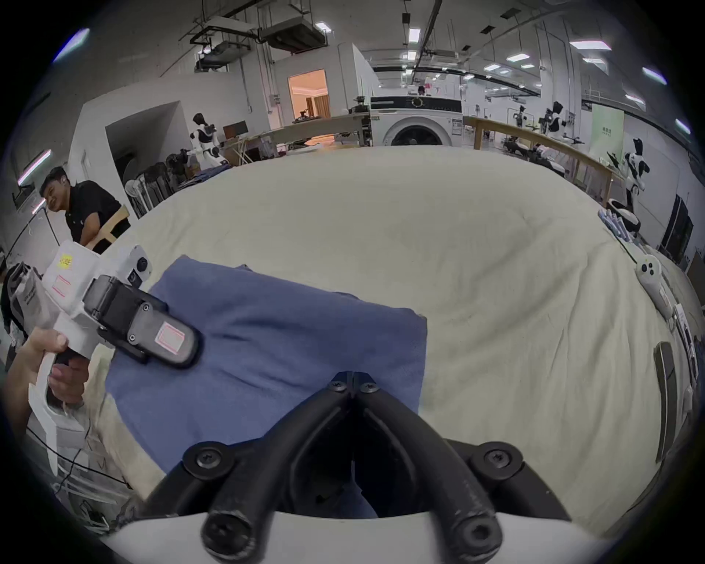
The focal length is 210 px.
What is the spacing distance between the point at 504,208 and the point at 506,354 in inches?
10.75

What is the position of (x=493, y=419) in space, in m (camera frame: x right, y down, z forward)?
(0.083, 0.082, 0.087)

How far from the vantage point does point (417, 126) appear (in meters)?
1.035

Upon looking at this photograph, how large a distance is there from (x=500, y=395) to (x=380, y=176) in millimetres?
438

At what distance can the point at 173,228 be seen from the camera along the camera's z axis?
0.372 meters

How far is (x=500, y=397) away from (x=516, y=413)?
1.7cm

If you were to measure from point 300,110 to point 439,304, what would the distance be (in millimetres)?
7326

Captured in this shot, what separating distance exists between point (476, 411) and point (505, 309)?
90mm

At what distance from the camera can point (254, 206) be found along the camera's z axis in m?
0.364

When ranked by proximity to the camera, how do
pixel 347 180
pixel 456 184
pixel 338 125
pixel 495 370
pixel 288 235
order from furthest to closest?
1. pixel 338 125
2. pixel 347 180
3. pixel 456 184
4. pixel 288 235
5. pixel 495 370

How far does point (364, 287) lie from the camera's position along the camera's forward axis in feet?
0.579

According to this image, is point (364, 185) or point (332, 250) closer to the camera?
point (332, 250)

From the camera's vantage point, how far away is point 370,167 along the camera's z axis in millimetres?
482

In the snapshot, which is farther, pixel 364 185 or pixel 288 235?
pixel 364 185

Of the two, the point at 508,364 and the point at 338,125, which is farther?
the point at 338,125

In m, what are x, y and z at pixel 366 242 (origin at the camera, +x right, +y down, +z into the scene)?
(0.015, -0.043, 0.224)

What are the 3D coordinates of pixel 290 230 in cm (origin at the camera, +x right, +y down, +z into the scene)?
(-8.2, -6.8, 26.3)

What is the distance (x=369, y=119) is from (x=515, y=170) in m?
1.068

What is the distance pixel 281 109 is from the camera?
4.578 metres

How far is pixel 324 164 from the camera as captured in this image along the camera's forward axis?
57.4cm

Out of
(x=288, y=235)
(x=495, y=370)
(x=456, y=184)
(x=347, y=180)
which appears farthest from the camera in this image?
(x=347, y=180)

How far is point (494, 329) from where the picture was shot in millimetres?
132

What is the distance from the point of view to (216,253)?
0.810 ft
